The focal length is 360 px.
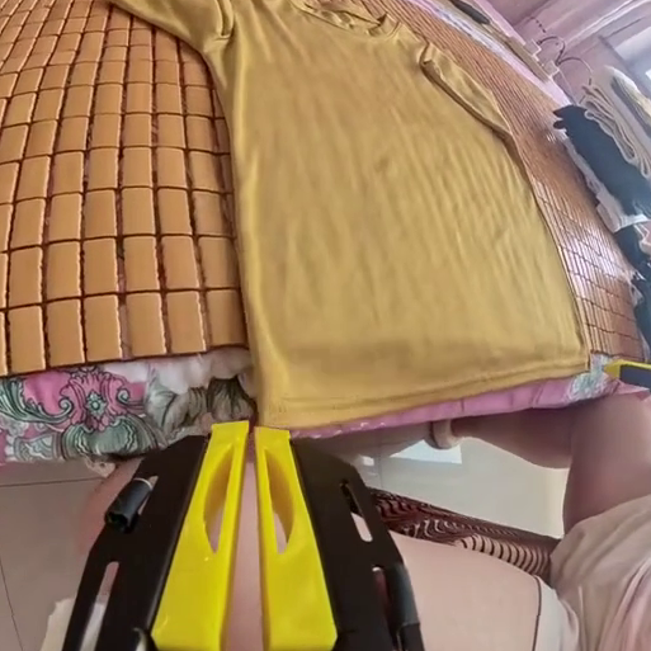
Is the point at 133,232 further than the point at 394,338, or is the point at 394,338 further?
the point at 394,338

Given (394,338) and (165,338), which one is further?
(394,338)

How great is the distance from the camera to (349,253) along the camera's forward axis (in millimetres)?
277

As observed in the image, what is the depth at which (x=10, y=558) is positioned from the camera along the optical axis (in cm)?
39.3

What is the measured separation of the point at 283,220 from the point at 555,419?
596 mm

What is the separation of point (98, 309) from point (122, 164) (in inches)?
4.38

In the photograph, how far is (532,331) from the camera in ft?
1.264

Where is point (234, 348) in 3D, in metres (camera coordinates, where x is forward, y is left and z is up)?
(0.215, 0.056, -0.013)

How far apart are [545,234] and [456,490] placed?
0.789m

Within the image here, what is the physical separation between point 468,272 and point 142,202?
289 millimetres

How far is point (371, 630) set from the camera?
5.1 centimetres

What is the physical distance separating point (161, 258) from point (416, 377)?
0.207 m

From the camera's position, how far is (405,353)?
28.0 cm

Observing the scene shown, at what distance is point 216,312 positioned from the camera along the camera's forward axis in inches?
8.43

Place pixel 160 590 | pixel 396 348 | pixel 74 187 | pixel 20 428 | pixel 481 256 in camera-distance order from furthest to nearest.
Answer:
pixel 481 256, pixel 396 348, pixel 74 187, pixel 20 428, pixel 160 590

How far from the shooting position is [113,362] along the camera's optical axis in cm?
17.9

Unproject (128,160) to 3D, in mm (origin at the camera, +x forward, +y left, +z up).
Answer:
(218, 128, 124)

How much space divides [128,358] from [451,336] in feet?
0.838

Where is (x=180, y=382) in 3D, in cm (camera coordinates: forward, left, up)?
(19.6, 8.4, -3.1)

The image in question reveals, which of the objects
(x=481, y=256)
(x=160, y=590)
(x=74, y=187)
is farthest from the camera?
(x=481, y=256)

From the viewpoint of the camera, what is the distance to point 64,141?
20.0 cm

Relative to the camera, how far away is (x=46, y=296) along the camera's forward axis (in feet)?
0.549

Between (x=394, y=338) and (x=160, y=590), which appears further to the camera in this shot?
(x=394, y=338)
